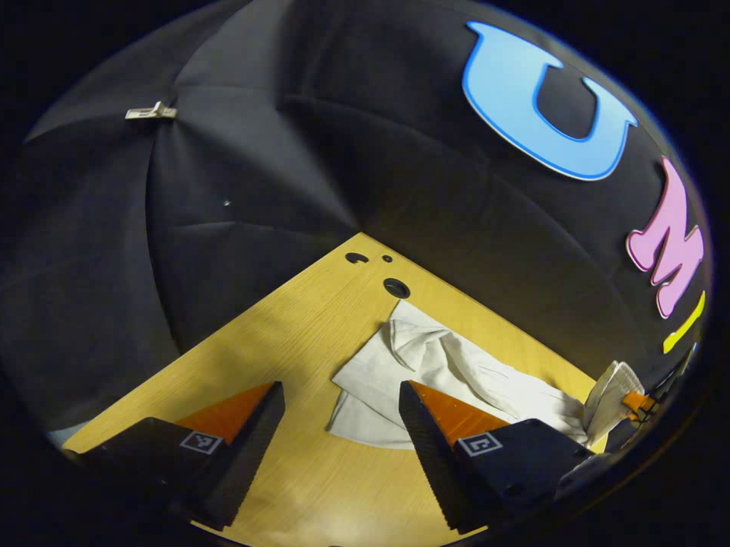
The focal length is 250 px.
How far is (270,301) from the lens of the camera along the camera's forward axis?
0.292m

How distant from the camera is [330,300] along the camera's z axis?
343 millimetres

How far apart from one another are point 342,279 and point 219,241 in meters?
0.309

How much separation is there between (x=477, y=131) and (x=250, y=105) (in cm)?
40.7

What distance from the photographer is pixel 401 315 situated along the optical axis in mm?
371

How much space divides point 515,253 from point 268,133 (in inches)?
21.17

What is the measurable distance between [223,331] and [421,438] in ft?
0.742

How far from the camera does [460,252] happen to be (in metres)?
0.466

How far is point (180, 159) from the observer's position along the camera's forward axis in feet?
1.044

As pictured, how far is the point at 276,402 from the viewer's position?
0.119 meters

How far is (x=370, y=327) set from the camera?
1.079ft

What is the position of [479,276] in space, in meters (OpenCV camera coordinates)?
(0.245, 0.007, 0.481)

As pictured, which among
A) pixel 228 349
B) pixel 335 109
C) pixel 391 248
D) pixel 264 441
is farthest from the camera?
pixel 391 248

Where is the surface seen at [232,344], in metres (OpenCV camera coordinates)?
(-0.137, 0.084, 0.217)

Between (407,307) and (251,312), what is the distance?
0.805 feet

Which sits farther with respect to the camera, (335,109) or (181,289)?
(181,289)

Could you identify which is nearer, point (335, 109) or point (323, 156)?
point (335, 109)

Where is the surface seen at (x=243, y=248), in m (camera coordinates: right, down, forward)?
(-0.279, -0.069, 0.511)

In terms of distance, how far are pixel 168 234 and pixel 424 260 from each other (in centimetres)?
56.9

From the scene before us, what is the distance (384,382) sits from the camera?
0.252m

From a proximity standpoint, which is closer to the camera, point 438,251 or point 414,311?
point 414,311

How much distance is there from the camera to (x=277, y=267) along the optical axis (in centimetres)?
57.8

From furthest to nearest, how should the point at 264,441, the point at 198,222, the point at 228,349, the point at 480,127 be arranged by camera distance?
the point at 198,222 > the point at 480,127 > the point at 228,349 > the point at 264,441
